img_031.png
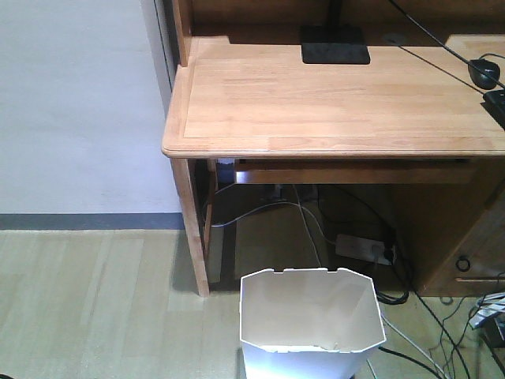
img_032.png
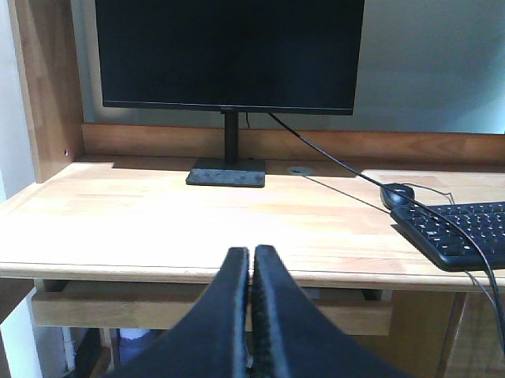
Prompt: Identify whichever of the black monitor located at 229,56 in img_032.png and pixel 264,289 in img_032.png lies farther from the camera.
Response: black monitor located at 229,56 in img_032.png

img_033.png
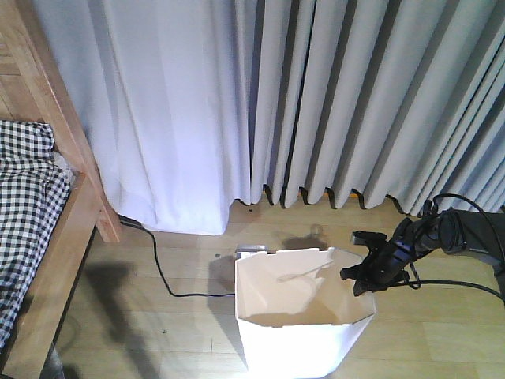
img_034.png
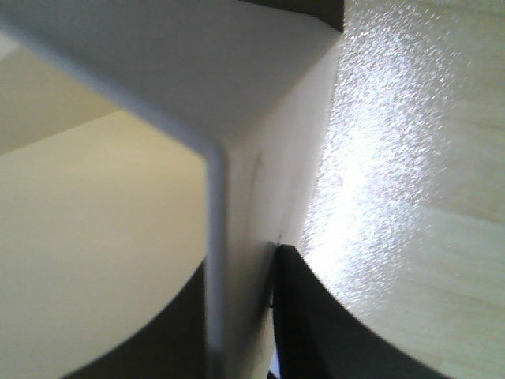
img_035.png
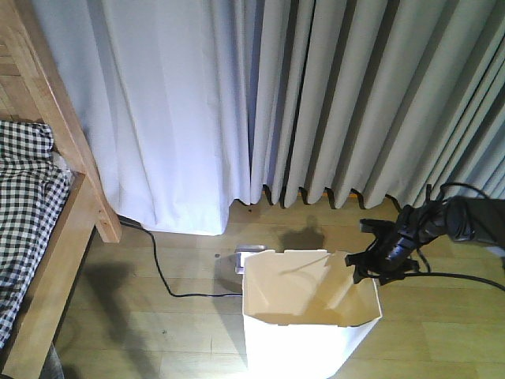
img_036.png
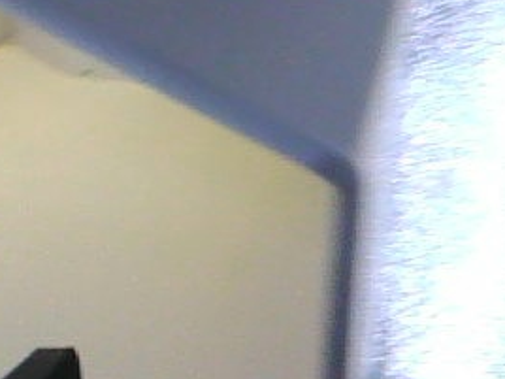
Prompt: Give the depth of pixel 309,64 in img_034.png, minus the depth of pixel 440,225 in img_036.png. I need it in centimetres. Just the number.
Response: -50.3

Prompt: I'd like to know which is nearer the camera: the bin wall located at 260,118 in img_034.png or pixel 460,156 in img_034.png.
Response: bin wall located at 260,118 in img_034.png

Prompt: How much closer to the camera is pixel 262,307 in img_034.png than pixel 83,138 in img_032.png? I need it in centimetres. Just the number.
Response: 88.9

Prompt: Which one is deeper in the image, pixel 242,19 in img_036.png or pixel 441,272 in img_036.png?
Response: pixel 441,272 in img_036.png

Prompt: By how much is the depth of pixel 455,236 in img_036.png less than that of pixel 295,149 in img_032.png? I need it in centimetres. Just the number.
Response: 39.9

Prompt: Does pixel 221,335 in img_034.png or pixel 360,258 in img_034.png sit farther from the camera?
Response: pixel 360,258 in img_034.png

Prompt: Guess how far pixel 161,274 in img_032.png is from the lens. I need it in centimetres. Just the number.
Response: 53.7

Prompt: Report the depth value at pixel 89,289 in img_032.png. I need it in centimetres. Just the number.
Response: 56.9

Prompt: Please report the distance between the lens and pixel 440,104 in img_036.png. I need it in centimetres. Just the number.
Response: 57.8

